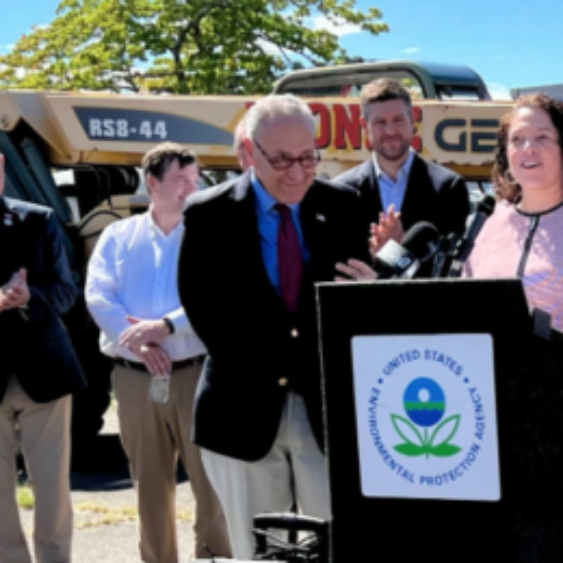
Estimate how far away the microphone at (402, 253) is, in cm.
373.6
